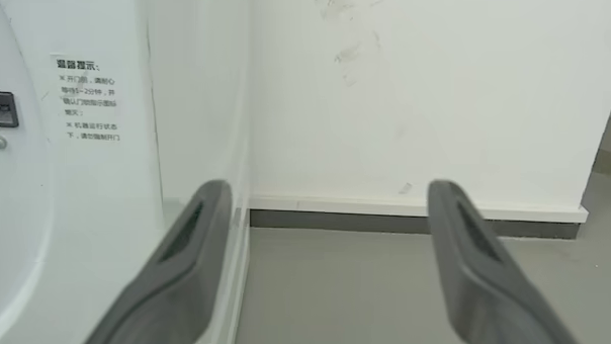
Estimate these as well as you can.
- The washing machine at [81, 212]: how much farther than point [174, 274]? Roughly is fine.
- 23 centimeters
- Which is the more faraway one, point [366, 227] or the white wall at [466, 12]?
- Point [366, 227]
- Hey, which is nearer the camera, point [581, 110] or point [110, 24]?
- Point [110, 24]
